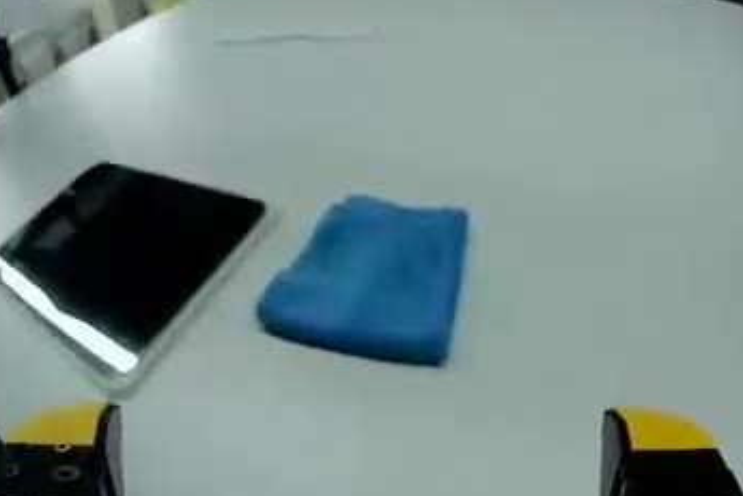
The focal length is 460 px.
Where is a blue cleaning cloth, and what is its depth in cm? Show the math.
Position in the image: (371, 290)
Endpoints: (291, 266), (457, 289)
Span in pixels = sqrt((457 - 291)^2 + (289 - 266)^2) = 168 px
Real span ≈ 9.0 cm
Depth = focal length * real span / span in pixels = 460 * 9.0 / 168 = 24.6 cm
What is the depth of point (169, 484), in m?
0.17
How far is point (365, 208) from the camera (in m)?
0.28
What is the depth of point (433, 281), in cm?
22.3
